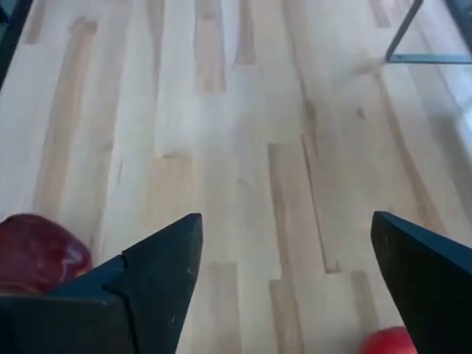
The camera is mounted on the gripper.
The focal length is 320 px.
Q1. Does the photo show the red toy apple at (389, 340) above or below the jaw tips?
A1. Below

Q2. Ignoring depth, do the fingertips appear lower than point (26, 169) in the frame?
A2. Yes

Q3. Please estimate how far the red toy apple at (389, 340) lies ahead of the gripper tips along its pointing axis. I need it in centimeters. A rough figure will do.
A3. 9 centimeters

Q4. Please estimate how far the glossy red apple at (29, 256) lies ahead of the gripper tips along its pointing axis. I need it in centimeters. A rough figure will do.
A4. 11 centimeters

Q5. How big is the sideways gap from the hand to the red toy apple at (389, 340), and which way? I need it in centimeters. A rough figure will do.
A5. Right by 8 centimeters

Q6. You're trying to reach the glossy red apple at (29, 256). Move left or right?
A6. Left

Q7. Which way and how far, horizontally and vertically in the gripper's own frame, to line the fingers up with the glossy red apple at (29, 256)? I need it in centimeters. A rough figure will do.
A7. Left by 20 centimeters, then down by 9 centimeters

